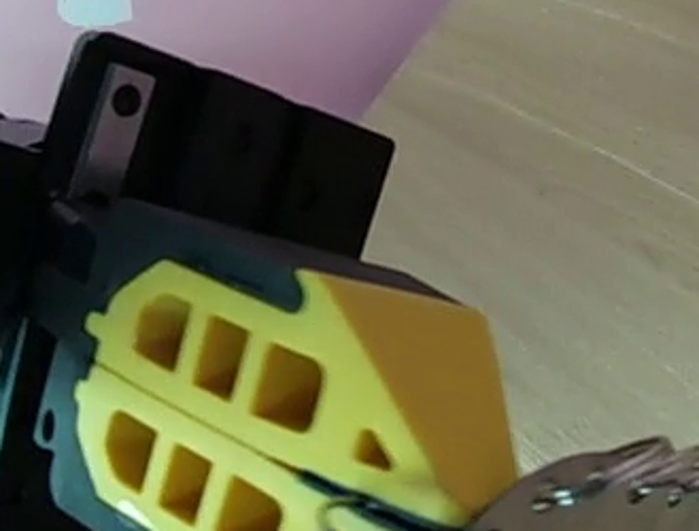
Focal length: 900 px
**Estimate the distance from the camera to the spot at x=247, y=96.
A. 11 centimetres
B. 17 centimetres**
B

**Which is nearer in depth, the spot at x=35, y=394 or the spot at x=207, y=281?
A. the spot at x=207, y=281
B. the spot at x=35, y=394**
A

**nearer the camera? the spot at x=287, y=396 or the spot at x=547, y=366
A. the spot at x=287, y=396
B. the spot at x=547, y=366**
A

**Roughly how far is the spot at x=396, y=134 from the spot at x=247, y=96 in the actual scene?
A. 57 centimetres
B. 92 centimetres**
A

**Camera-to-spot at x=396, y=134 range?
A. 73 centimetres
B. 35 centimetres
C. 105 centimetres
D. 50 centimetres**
A

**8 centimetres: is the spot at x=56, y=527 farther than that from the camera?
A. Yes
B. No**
A

